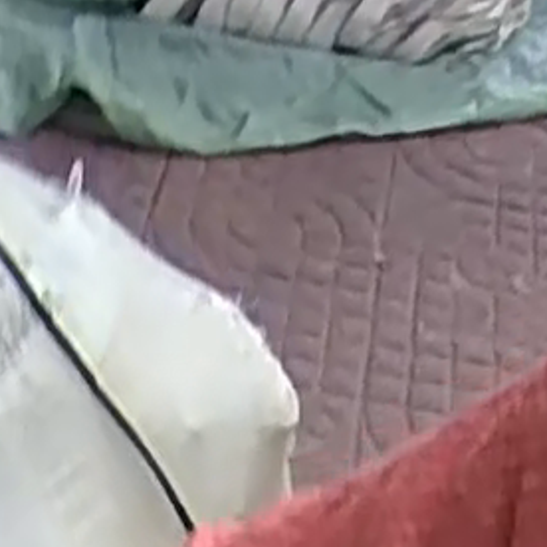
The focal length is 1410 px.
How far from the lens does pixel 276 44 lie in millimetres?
1698

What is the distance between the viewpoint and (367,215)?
153.4cm

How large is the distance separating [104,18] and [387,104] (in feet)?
1.170

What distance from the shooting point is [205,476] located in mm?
818

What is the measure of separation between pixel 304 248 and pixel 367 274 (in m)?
0.077

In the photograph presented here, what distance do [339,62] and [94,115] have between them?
30.2 centimetres

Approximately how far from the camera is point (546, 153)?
1639mm

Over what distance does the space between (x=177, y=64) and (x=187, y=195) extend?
0.241 metres

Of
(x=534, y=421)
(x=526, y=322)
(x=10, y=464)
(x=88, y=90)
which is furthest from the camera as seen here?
(x=88, y=90)

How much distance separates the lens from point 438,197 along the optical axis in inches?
61.60

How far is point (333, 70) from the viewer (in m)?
1.671

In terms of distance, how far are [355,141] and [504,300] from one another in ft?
0.969

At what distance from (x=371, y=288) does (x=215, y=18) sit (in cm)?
45.5

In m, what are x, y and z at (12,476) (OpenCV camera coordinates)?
(-0.133, 0.103, 0.708)

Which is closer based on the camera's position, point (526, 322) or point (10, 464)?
point (10, 464)

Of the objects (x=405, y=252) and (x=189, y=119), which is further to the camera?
(x=189, y=119)

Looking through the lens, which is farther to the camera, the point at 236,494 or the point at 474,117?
the point at 474,117

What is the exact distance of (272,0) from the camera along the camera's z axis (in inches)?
66.98

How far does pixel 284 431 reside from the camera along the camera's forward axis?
35.13 inches

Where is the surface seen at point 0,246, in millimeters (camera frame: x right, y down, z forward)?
(-155, -15, 797)

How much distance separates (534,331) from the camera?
4.608ft

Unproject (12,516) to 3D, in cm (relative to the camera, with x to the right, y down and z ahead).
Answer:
(-13.2, 12.3, 70.1)

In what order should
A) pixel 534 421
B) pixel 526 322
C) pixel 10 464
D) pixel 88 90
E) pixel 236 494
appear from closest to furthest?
1. pixel 534 421
2. pixel 10 464
3. pixel 236 494
4. pixel 526 322
5. pixel 88 90
